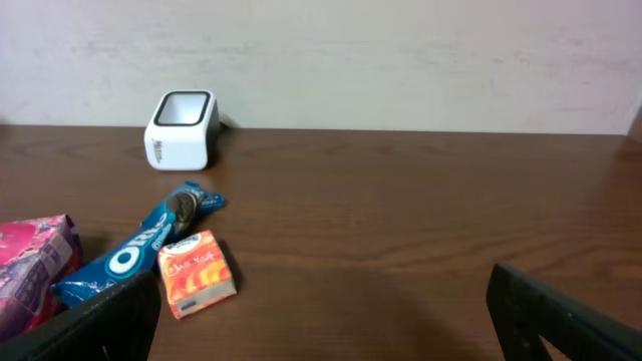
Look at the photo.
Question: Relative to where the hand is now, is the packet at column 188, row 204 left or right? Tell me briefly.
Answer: Relative to my fingers, the packet at column 188, row 204 is on my left.

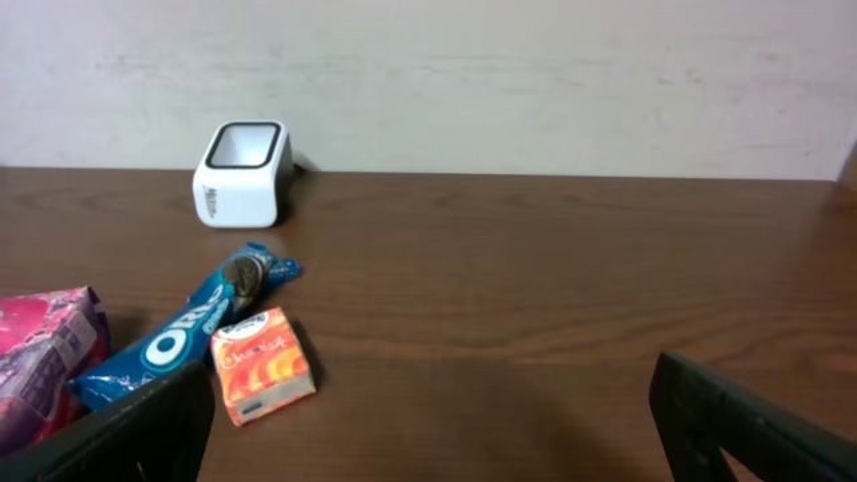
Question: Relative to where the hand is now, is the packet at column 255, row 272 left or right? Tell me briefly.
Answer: Relative to my fingers, the packet at column 255, row 272 is on my left.

